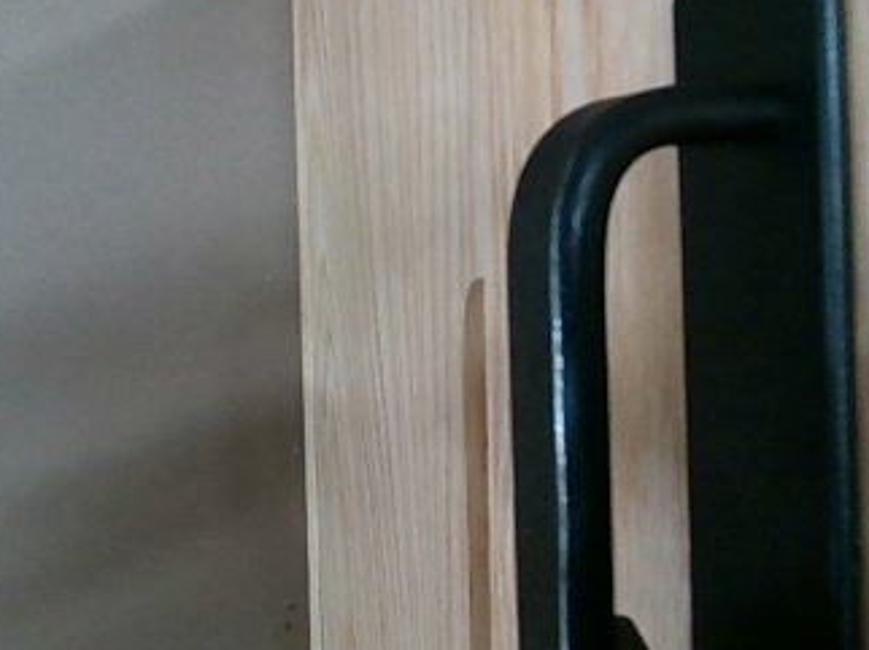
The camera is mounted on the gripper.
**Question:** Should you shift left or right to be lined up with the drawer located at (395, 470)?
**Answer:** To line up with the drawer located at (395, 470), the gripper must shift right.

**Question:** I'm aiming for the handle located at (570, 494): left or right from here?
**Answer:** Aligning the TCP with the handle located at (570, 494) requires a shift to the right.

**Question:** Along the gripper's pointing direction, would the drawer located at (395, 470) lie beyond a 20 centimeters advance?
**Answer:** no

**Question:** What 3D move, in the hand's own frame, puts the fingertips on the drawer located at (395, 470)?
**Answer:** Measured from the fingertips in the gripper's own frame, the drawer located at (395, 470) lies 2.9 centimeters right, 3.0 centimeters down and 11.8 centimeters forward.

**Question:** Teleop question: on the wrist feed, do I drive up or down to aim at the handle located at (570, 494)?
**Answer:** Judging by the wrist camera, the tool tip reaches alignment with the handle located at (570, 494) by moving up.

